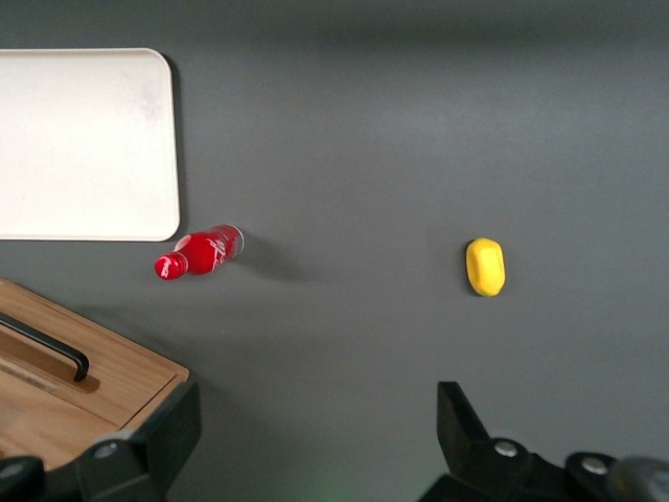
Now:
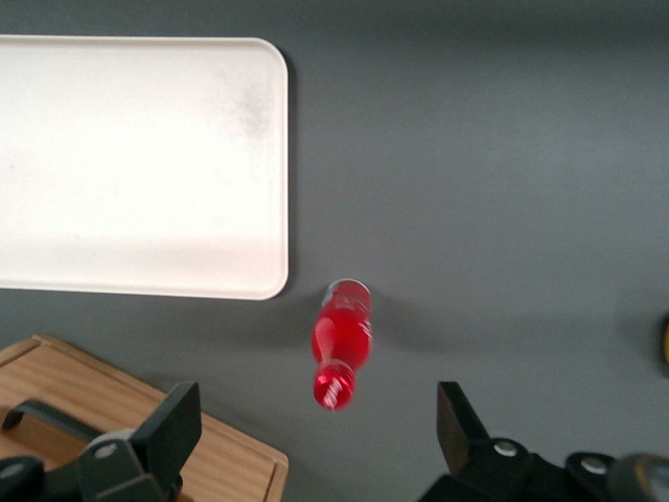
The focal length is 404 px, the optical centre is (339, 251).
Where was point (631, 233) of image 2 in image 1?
[433, 183]
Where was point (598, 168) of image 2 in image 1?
[402, 135]
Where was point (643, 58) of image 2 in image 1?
[425, 55]
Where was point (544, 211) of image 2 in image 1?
[366, 168]
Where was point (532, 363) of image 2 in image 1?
[370, 287]
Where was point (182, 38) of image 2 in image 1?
[95, 49]
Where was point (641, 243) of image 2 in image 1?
[440, 190]
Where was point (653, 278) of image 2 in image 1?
[453, 217]
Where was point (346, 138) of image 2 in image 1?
[217, 119]
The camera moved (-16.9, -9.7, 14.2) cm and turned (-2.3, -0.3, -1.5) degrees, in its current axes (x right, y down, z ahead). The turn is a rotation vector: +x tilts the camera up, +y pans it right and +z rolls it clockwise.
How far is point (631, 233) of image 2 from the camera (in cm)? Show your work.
Match in image 1: (433, 183)
Lens distortion: small
Corrected for the turn = (433, 183) rotated by (2.3, 0.3, 1.5) degrees = (438, 169)
Disparity in x = 438 - 631 = -193 px
Pixels from centre = 438 - 339 = 99 px
Depth = (focal length * move right - pixels from centre * move ahead) / disparity = (404 * (-16.9) - 99 * 14.2) / (-193) = (-6827.6 - 1405.8) / (-193) = -8233.4 / (-193) = 42.7 cm
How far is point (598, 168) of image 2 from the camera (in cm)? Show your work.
Match in image 1: (402, 135)
Lens distortion: small
Corrected for the turn = (402, 135) rotated by (2.3, 0.3, 1.5) degrees = (408, 119)
Disparity in x = 408 - 598 = -190 px
Pixels from centre = 408 - 339 = 69 px
Depth = (focal length * move right - pixels from centre * move ahead) / disparity = (404 * (-16.9) - 69 * 14.2) / (-190) = (-6827.6 - 979.8) / (-190) = -7807.4 / (-190) = 41.1 cm
